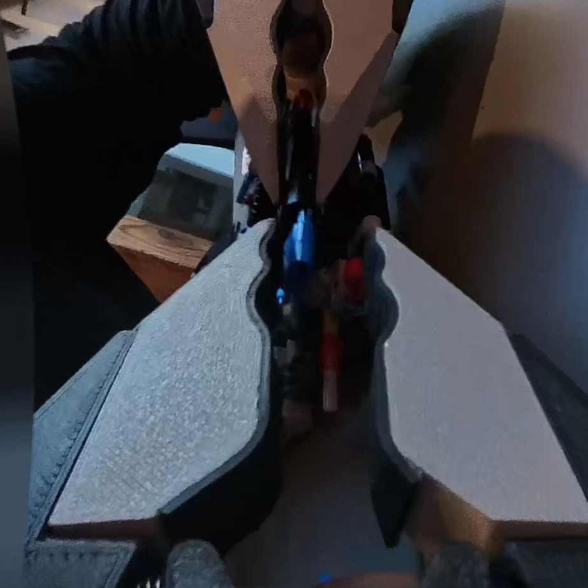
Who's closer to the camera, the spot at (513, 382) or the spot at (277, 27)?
The spot at (513, 382)

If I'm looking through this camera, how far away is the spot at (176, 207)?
4776 mm

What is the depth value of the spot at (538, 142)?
148 mm

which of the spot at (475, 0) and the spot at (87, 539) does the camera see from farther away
The spot at (475, 0)

